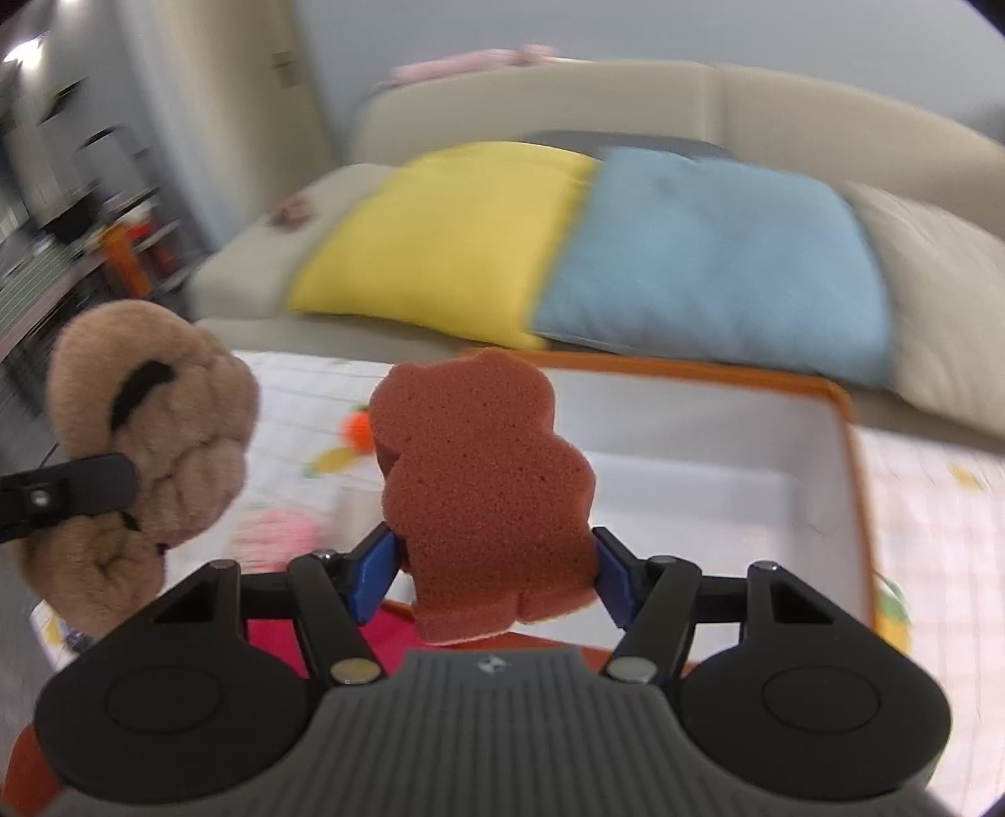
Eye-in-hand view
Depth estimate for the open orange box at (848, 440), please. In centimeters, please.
25.5 cm
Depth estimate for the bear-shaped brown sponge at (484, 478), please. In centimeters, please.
12.8 cm
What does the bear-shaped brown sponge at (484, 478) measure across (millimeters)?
58 mm
